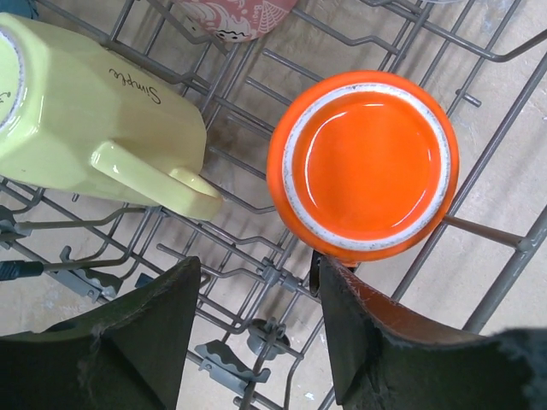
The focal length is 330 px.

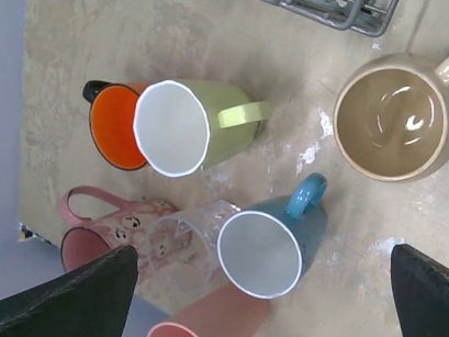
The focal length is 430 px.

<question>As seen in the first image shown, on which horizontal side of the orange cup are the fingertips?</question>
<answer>left</answer>
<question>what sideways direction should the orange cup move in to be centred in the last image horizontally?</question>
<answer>right</answer>
